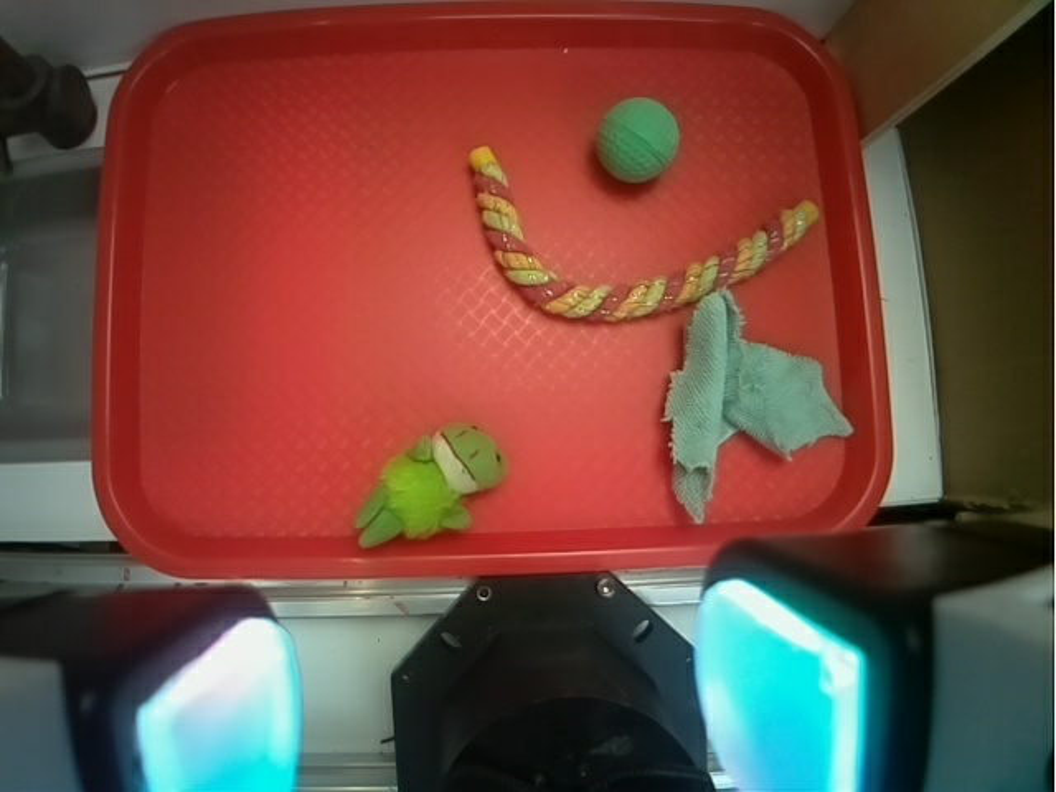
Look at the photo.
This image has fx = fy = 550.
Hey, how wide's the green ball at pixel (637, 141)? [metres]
0.041 m
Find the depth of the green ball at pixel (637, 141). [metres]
0.261 m
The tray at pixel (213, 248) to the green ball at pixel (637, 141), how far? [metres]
0.225 m
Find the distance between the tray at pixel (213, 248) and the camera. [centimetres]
28.3 cm
